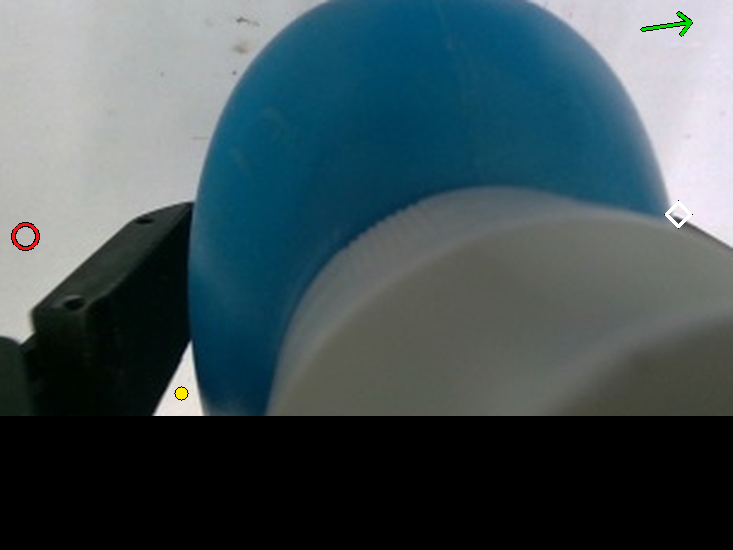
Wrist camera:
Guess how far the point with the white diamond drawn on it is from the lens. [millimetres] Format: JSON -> {"estimate_mm": 228}
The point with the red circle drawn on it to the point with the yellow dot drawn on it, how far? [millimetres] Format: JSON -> {"estimate_mm": 91}
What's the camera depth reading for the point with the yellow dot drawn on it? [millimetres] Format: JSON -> {"estimate_mm": 222}
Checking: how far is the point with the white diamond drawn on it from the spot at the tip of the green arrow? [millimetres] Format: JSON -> {"estimate_mm": 80}
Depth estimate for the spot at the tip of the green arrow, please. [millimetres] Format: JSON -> {"estimate_mm": 215}
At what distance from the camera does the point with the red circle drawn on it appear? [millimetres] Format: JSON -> {"estimate_mm": 204}
